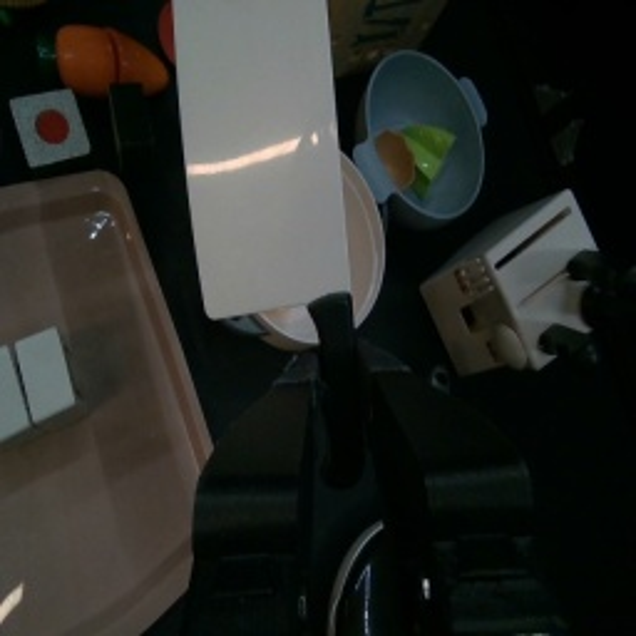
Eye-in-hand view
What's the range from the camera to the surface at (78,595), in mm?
242 millimeters
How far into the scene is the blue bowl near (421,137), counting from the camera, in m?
0.36 meters
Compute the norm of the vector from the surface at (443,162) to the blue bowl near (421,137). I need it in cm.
4 centimeters
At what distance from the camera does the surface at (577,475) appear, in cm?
40 centimeters
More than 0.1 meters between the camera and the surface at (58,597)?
yes
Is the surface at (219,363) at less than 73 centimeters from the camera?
yes
